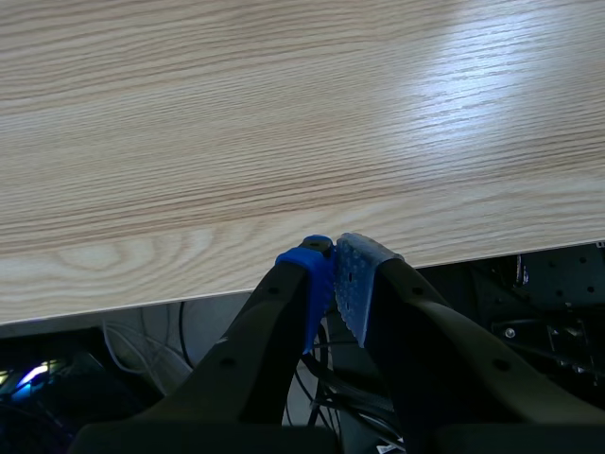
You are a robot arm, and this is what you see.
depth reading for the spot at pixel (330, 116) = 7.7 inches
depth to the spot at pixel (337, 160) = 7.5 inches
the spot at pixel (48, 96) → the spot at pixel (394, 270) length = 9.0 inches
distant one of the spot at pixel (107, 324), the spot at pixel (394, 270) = the spot at pixel (107, 324)
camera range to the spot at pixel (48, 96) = 8.5 inches
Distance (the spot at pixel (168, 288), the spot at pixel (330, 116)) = 4.8 inches
